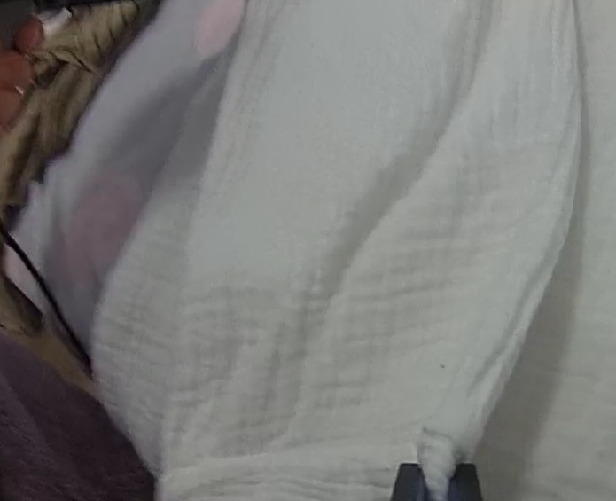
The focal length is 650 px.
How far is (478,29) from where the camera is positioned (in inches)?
9.33

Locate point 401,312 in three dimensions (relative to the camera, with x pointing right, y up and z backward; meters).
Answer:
(0.026, -0.017, -0.184)

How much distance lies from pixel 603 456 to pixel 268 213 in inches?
6.12

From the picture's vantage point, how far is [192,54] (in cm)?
38.6

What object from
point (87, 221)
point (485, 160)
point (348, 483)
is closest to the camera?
point (348, 483)

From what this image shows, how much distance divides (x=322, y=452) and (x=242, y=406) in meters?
0.037

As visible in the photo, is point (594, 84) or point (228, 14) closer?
point (594, 84)

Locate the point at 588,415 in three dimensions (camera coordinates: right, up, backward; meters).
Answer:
(0.074, -0.044, -0.162)

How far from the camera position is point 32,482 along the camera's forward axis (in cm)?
32.7

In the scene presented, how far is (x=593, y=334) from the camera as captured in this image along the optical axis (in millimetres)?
171

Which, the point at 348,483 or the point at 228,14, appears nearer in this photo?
the point at 348,483

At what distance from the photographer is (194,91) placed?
36.3cm

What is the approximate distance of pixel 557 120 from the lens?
197 millimetres

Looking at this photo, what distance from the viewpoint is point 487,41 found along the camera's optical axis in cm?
23.2

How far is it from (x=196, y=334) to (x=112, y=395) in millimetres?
75

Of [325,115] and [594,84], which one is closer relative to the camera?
[594,84]

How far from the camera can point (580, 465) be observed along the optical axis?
0.159 m

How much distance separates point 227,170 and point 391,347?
138mm

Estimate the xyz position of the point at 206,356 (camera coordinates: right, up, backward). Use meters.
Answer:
(-0.038, -0.038, -0.243)

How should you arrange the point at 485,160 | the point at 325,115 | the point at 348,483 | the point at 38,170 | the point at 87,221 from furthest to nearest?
the point at 38,170 → the point at 87,221 → the point at 325,115 → the point at 485,160 → the point at 348,483

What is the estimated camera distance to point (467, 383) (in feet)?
0.552

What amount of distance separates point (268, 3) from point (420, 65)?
0.123 meters

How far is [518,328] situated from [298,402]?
0.225ft
